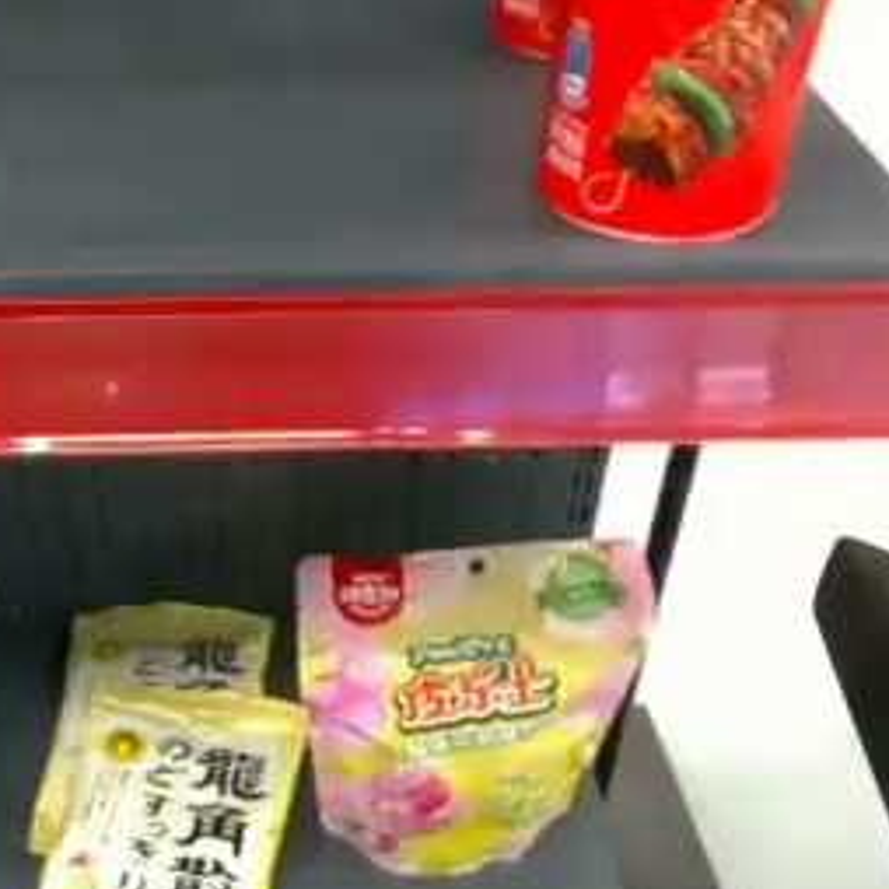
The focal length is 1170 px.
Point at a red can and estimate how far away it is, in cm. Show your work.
Location: (680, 64)
Endpoints: (547, 115), (796, 115)
Size in the image = 796 − 547 = 249 px
True size ≈ 6.2 cm
Distance from the camera = focal length × true size / size in the image = 1170 × 6.2 / 249 = 29.1 cm
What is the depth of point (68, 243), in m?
0.316
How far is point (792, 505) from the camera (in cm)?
170.5
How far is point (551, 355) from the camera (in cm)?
30.8
